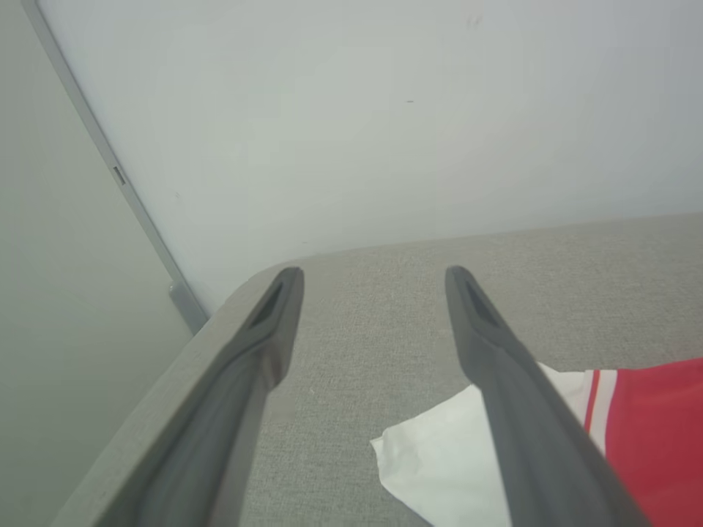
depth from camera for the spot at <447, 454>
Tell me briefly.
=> 22.9 cm, roughly.
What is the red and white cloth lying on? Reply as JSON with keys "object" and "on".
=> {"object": "red and white cloth", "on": "grey textured surface"}
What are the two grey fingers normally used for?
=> grasping objects
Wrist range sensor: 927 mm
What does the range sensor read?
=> 927 mm
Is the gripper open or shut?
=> open
